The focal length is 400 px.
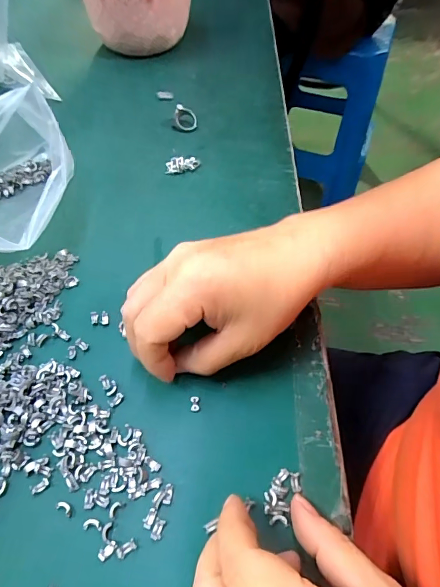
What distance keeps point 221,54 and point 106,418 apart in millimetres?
452

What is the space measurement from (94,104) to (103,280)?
23.9 cm

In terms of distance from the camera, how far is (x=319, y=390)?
0.25 metres

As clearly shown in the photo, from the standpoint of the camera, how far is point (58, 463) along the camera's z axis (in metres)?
0.22

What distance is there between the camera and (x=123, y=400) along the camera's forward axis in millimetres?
241

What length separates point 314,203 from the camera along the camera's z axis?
1335 millimetres

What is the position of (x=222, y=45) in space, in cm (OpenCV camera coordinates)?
(0.1, -31.0, 50.9)

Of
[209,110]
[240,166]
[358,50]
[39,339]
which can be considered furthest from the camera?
[358,50]

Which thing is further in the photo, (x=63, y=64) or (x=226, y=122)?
(x=63, y=64)

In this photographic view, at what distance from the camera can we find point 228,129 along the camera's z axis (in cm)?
40.4

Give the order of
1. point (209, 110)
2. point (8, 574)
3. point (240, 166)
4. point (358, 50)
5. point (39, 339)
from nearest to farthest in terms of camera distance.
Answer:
point (8, 574) → point (39, 339) → point (240, 166) → point (209, 110) → point (358, 50)

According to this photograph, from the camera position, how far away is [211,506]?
0.699ft

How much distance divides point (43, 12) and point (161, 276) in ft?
1.77

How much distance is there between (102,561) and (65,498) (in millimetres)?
36

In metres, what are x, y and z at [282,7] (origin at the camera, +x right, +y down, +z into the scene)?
(0.132, -0.624, 0.896)

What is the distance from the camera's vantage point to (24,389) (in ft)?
0.78

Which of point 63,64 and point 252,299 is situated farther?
point 63,64

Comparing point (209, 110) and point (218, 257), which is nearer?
point (218, 257)

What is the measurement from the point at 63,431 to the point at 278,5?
1.00m

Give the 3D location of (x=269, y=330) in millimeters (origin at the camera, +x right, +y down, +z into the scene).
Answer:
(26, 20, 222)

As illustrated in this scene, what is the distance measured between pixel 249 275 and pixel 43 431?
0.15 m

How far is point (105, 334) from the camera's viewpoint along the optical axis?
266 millimetres

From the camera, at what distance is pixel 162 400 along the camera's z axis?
0.795 ft
